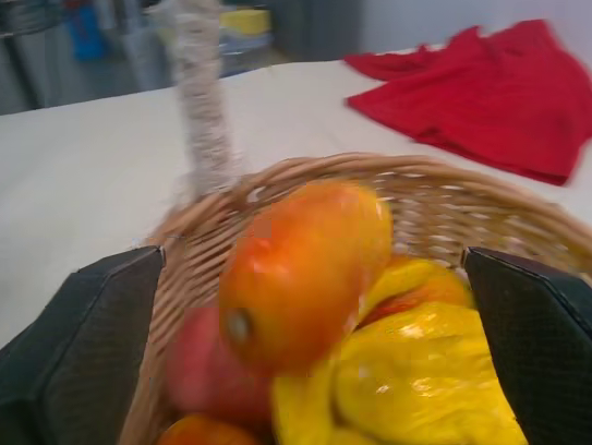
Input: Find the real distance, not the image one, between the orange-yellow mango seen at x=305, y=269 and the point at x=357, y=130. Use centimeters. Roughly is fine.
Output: around 38 cm
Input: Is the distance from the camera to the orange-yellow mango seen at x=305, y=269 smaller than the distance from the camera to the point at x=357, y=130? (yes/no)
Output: yes
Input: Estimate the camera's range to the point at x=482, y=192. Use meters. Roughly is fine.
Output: around 0.21 m
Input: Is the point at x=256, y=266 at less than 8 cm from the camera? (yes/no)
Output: no
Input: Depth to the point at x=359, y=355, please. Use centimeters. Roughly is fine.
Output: around 16 cm
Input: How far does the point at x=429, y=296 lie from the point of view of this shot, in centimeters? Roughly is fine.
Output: around 20 cm
